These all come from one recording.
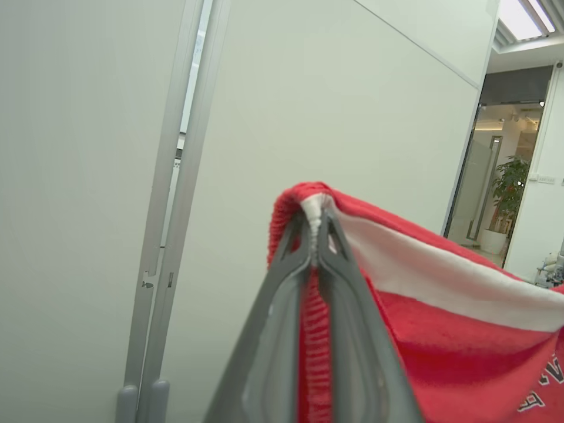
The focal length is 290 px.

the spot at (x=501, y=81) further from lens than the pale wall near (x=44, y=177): Yes.
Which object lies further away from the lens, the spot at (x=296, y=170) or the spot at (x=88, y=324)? The spot at (x=296, y=170).
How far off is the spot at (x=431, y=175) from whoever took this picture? 102.8cm.
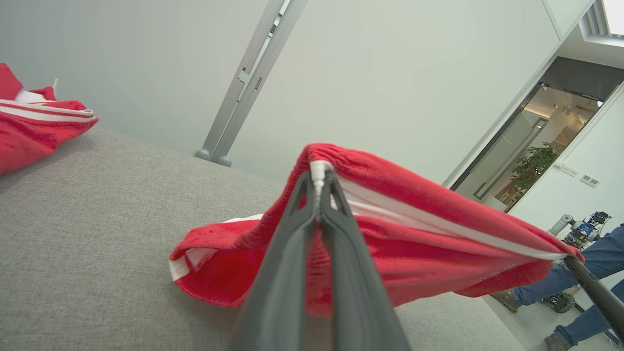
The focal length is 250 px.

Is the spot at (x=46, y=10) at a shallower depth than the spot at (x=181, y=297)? No.
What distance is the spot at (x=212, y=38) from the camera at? 57.2cm.
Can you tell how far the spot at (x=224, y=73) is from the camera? 62.4cm.
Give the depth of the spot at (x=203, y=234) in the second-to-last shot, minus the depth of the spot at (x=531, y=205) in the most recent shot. -262.6cm.
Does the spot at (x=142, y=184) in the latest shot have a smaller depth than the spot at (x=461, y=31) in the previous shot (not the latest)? Yes.
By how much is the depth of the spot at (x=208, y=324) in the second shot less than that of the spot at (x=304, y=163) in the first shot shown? 54.8cm.
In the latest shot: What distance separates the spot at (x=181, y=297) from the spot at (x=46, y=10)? 66.6cm.
